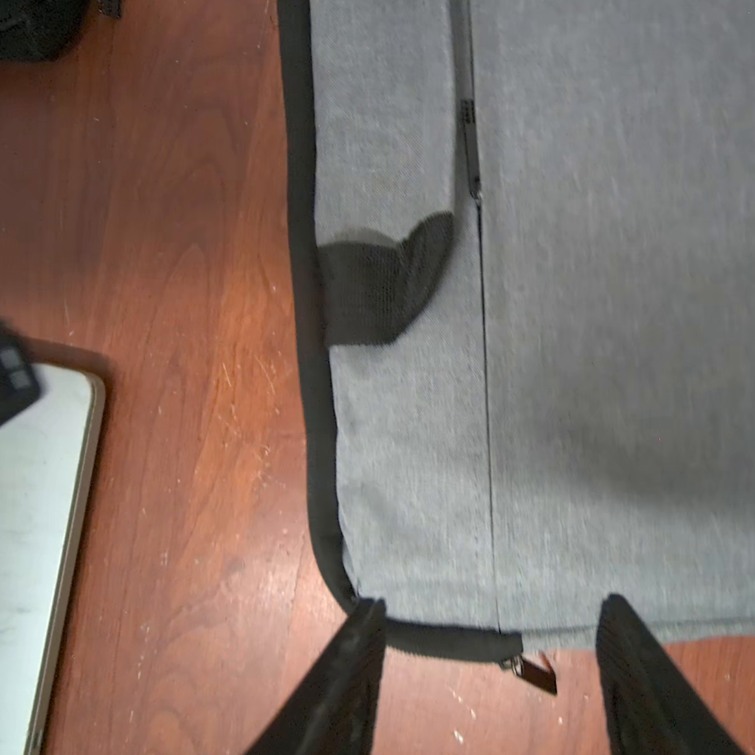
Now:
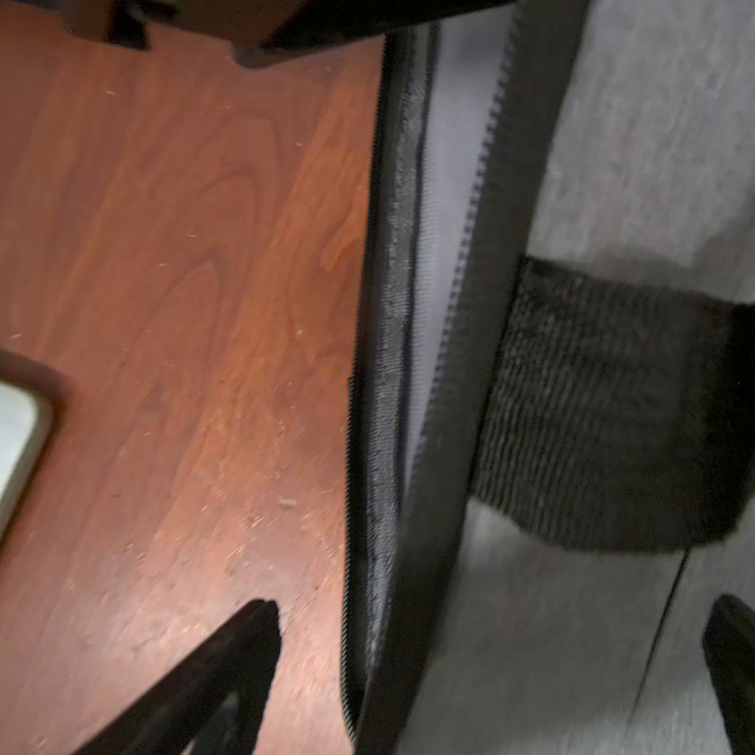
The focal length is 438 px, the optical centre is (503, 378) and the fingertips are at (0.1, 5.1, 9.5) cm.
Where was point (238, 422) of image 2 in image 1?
[240, 372]
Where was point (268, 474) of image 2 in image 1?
[269, 412]
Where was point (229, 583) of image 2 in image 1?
[255, 501]
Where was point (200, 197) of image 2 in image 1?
[177, 190]
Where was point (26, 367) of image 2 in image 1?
[82, 355]
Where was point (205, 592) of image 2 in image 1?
[239, 509]
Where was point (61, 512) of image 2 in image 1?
[127, 461]
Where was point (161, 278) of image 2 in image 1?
[162, 265]
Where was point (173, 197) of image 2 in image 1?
[158, 196]
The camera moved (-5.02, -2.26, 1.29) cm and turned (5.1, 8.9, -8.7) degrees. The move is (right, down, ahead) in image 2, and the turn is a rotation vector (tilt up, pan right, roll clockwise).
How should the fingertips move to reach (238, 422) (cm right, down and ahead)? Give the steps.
Same point in image 1: (240, 372)
Lens distortion: small
With the camera's turn undone = (240, 372) rotated by (-5.1, -8.9, 8.7) degrees = (139, 363)
Shift in x = 139 - 238 = -99 px
Pixels from centre = 139 - 503 = -364 px
Depth = (focal length * move right - pixels from centre * move ahead) / shift = (438 * (-5.02) - (-364) * 1.29) / (-99) = (-2198.76 - (-469.56)) / (-99) = -1729.2 / (-99) = 17.5 cm
Right of the camera: about -10.6 cm
Down from the camera: about 1.6 cm
From the fingertips = (right, down, depth) - fingertips = (-10.6, 1.6, 17.5) - (0.1, 5.1, 9.5) = (-10.7, -3.5, 8.0) cm
Between the fingers? no
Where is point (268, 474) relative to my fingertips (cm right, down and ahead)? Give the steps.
Same point in image 1: (269, 412)
Lens distortion: small
With the camera's turn undone = (269, 412) rotated by (-5.1, -8.9, 8.7) degrees = (165, 412)
Shift in x = 165 - 268 = -103 px
Pixels from centre = 165 - 503 = -338 px
Depth = (focal length * move right - pixels from centre * move ahead) / shift = (438 * (-5.02) - (-338) * 1.29) / (-103) = (-2198.76 - (-436.02)) / (-103) = -1762.74 / (-103) = 17.1 cm
Right of the camera: about -9.2 cm
Down from the camera: about 3.5 cm
From the fingertips = (right, down, depth) - fingertips = (-9.2, 3.5, 17.1) - (0.1, 5.1, 9.5) = (-9.3, -1.6, 7.6) cm
Between the fingers? no
